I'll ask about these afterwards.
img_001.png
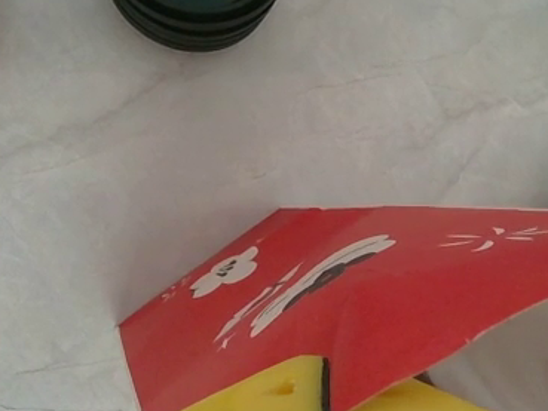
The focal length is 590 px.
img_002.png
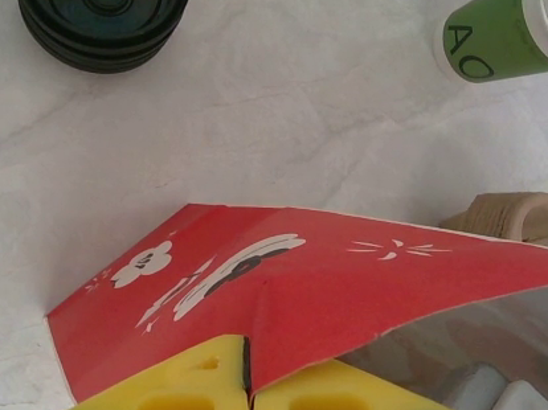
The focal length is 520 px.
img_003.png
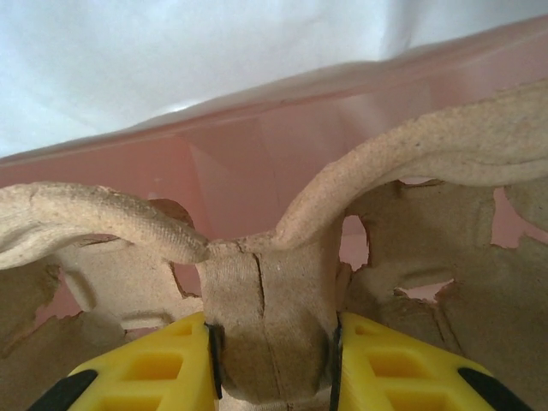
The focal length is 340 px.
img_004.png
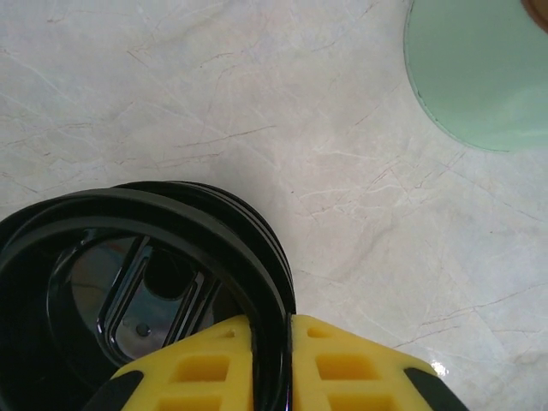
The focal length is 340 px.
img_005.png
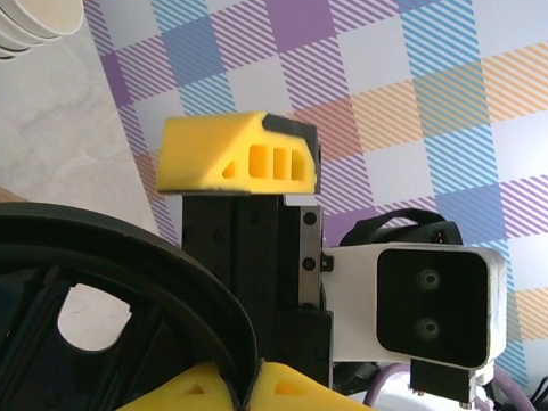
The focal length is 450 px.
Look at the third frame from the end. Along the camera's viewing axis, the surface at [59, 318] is 0.11 m out.
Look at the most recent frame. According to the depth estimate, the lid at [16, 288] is 0.09 m from the camera.
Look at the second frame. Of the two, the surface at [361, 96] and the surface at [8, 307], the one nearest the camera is the surface at [8, 307].
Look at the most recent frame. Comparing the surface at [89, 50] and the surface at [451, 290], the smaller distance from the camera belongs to the surface at [451, 290].
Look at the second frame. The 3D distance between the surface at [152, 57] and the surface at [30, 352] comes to 0.18 m.
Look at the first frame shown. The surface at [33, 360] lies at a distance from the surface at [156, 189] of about 0.10 m.
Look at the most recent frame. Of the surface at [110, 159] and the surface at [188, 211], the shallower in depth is the surface at [188, 211].
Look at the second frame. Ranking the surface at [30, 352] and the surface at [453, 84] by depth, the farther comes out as the surface at [453, 84].
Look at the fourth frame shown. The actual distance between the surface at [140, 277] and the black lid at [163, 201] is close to 0.04 m.
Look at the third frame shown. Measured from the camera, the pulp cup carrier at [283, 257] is 0.07 m away.
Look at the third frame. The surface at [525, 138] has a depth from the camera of 0.07 m.
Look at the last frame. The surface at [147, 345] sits 0.10 m from the camera.
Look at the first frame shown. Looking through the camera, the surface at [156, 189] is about 0.32 m away.
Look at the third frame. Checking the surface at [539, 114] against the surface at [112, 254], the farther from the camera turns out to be the surface at [112, 254].
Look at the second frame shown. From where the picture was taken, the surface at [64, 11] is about 0.26 m away.
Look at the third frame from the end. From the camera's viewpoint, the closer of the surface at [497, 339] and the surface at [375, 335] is the surface at [375, 335].
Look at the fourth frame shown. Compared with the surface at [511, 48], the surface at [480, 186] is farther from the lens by 0.07 m.
